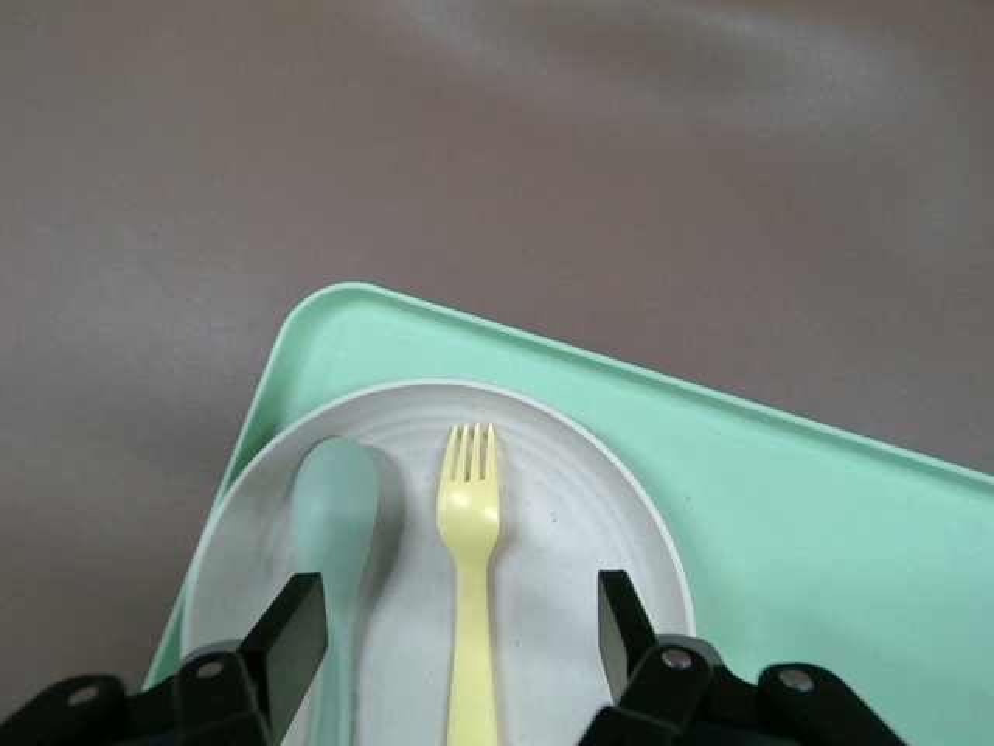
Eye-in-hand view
Input: From the camera's view, to reach the spoon at pixel column 336, row 488, which way must the tray at pixel column 836, row 550 travel horizontally?
Output: Left
Input: The tray at pixel column 836, row 550 is where the plate at pixel column 578, row 516 has to end up. Which way does it move, left or right?
Output: Right
Input: To reach the tray at pixel column 836, row 550, does the fork at pixel column 468, row 508 need to go left or right, judging by the image?
Output: Right
